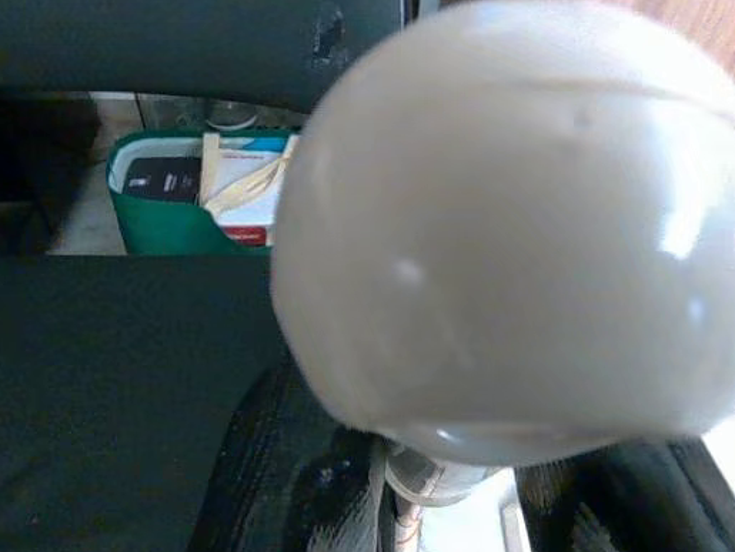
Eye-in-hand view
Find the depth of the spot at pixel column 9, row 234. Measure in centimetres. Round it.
~93 cm
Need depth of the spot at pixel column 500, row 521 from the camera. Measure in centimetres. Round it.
~80 cm
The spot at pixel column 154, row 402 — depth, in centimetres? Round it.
~43 cm
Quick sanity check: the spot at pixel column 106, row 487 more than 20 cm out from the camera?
yep
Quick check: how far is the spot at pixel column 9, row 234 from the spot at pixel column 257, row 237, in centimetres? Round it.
~43 cm
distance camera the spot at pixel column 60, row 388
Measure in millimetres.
~439 mm
